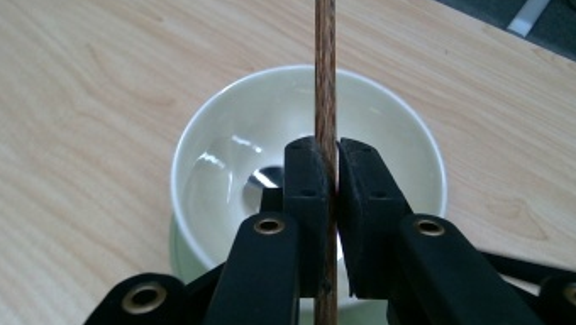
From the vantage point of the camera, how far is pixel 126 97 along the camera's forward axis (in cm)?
27.0

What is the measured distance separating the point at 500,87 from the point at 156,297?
30.4 cm

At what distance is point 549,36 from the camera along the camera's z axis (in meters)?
1.311

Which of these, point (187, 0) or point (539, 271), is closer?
point (539, 271)

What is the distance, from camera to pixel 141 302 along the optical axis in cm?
6.2

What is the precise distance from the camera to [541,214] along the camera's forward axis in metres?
0.229

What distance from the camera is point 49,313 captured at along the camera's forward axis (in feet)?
0.635

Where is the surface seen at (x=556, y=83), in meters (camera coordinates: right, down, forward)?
(0.217, -0.064, 0.289)

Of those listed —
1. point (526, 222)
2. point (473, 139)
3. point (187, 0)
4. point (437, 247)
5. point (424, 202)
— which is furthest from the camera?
point (187, 0)

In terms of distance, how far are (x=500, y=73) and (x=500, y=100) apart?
31mm

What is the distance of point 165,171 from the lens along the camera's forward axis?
0.238 metres

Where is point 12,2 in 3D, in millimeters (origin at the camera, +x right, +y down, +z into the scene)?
(-239, -139, 321)

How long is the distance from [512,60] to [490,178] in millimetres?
126

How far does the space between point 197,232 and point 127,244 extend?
0.266 ft

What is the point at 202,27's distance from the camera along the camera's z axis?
31.1cm

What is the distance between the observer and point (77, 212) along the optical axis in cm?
22.2

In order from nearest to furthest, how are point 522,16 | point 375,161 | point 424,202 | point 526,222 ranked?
point 375,161 < point 424,202 < point 526,222 < point 522,16

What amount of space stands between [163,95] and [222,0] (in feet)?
0.387

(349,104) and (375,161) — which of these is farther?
(349,104)

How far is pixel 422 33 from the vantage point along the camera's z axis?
1.034 ft

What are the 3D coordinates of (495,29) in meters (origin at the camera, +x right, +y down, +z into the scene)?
(0.186, -0.119, 0.321)

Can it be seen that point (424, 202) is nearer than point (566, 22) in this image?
Yes

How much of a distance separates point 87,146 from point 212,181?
0.367ft
